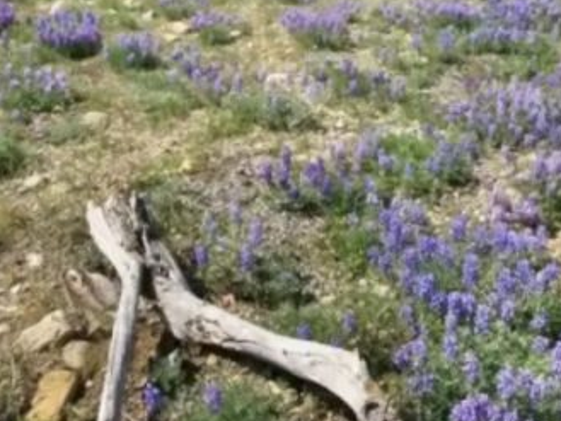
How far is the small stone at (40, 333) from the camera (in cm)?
452.3
